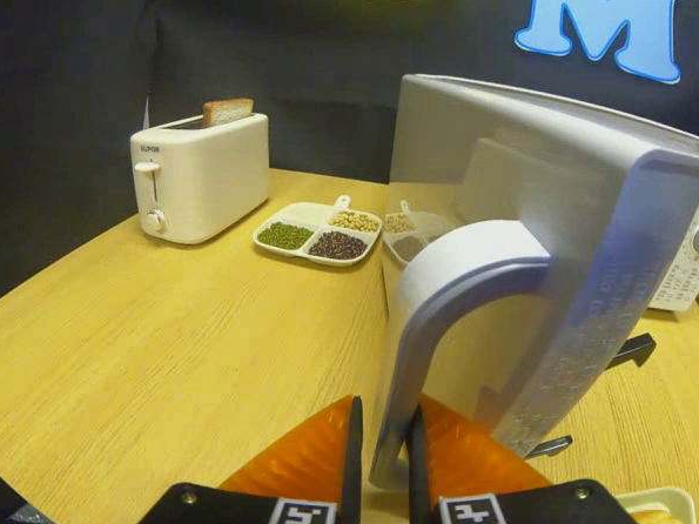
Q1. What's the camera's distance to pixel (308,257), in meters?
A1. It's roughly 0.469 m from the lens.

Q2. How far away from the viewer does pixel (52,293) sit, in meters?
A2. Estimated at 0.364 m.

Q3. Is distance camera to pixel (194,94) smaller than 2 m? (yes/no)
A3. yes

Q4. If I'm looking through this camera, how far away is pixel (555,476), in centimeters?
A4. It's roughly 20.4 cm from the lens.

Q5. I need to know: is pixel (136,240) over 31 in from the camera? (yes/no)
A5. no

